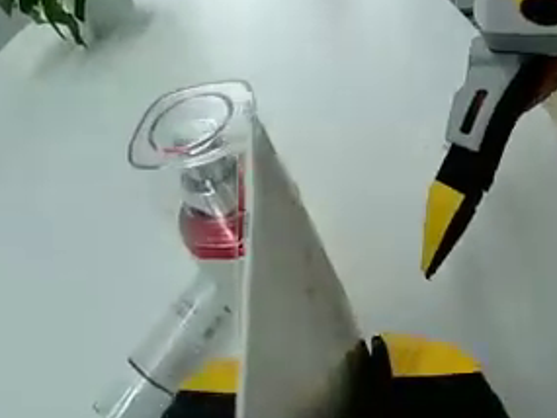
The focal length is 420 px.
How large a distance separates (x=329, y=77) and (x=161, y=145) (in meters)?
0.337

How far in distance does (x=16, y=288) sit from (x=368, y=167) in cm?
34.1

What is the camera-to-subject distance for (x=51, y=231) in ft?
1.216

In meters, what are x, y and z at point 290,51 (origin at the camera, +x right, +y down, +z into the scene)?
(0.013, -0.192, 0.479)

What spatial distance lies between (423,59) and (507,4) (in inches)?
10.77

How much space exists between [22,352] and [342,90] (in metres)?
0.387

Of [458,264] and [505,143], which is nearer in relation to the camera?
[505,143]

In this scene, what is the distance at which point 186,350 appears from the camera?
233 mm

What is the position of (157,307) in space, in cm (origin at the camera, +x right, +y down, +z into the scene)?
(-8.7, 7.3, 28.4)

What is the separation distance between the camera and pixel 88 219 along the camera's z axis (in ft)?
1.204

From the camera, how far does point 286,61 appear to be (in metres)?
0.464

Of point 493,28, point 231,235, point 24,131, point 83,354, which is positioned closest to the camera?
point 231,235

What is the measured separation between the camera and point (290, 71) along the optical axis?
447 millimetres

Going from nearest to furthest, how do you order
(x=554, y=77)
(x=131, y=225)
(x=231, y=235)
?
(x=231, y=235) < (x=554, y=77) < (x=131, y=225)

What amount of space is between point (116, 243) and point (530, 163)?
34.6 centimetres

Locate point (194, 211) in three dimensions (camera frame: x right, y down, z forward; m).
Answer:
(-0.028, 0.001, 0.136)

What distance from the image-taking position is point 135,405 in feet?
0.698

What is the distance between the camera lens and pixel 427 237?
8.08 inches

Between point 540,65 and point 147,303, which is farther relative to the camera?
point 147,303

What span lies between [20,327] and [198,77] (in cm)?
35.8

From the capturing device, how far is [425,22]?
0.451 meters

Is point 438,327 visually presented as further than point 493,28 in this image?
Yes

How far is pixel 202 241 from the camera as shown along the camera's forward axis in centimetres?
14.1
